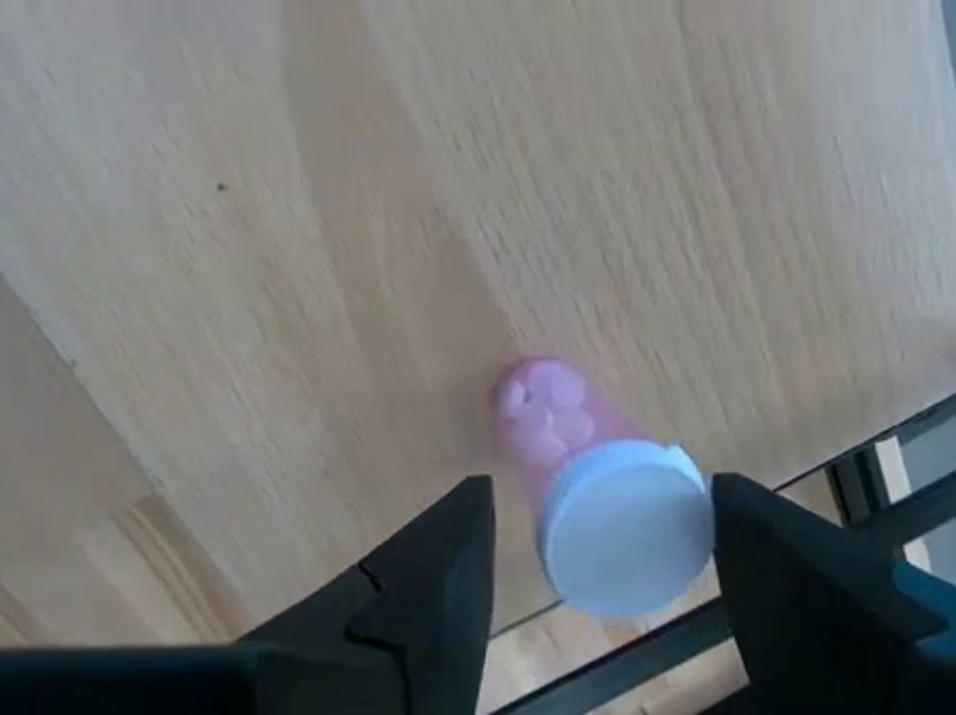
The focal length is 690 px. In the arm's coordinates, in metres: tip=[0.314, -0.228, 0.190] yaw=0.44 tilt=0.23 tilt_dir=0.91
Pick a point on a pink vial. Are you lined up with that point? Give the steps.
Pink vial: at (578, 479)
Where the gripper would land: (617, 502)
Offset right in the image ≈ -0.009 m
Offset up in the image ≈ 0.009 m
Image right, in the arm's axes = (cos(yaw), sin(yaw)) = (cos(0.44), sin(0.44)) = (0.905, 0.426)
Image up, in the arm's axes = (-sin(yaw), cos(yaw)) = (-0.426, 0.905)
Move = offset right × image right + offset up × image up = -0.009 × (0.905, 0.426) + 0.009 × (-0.426, 0.905) = (-0.012, 0.004) m
Target = tip + move = (0.314, -0.228) + (-0.012, 0.004) = (0.302, -0.224) m
Length of the move = √((-0.012)² + 0.004²) = 0.013 m
Lined up (within 0.02 m)? 0.013 < 0.02, so yes
